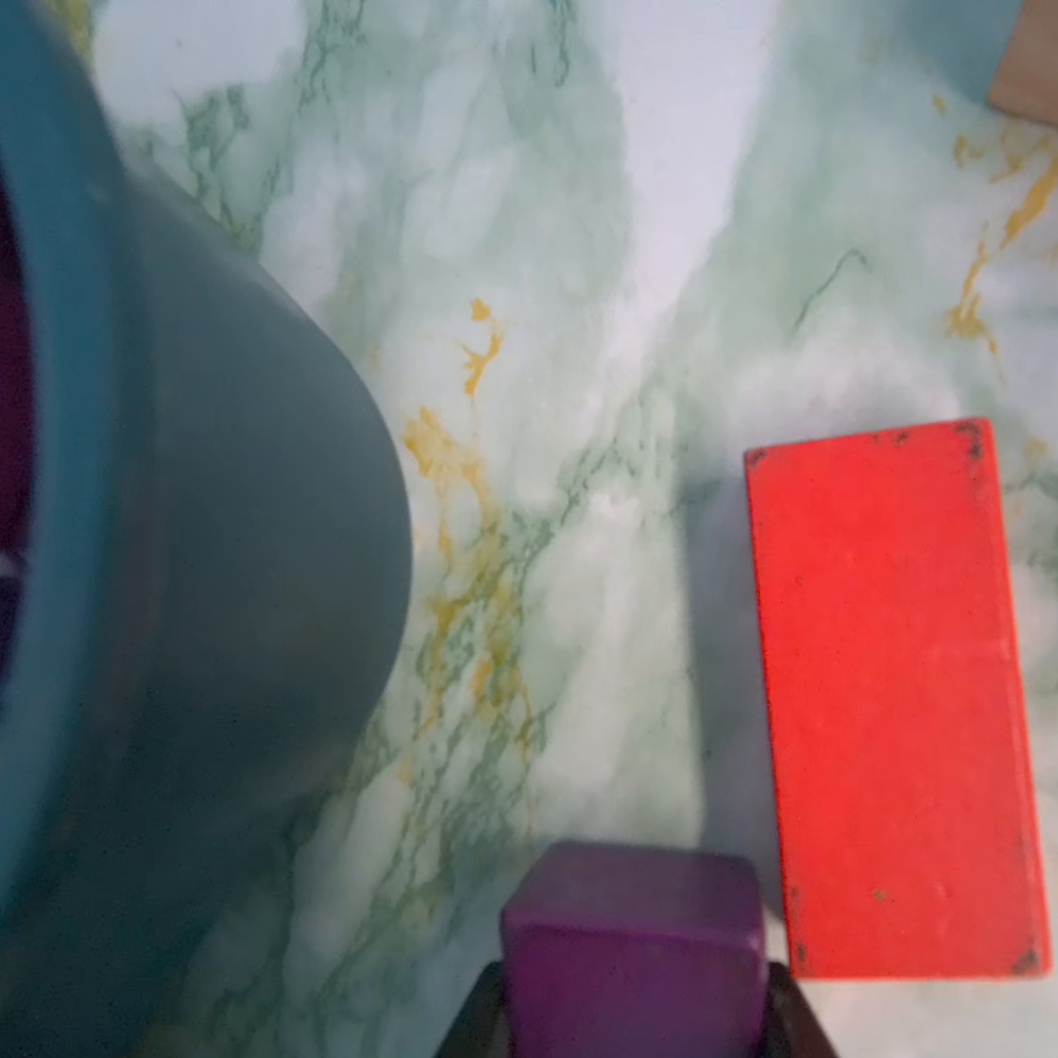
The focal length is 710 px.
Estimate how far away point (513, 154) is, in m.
0.11
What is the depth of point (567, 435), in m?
0.10
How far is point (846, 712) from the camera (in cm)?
8.4
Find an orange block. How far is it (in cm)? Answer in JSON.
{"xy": [909, 828], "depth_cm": 8.2}
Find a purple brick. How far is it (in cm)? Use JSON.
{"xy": [633, 930], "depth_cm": 7.9}
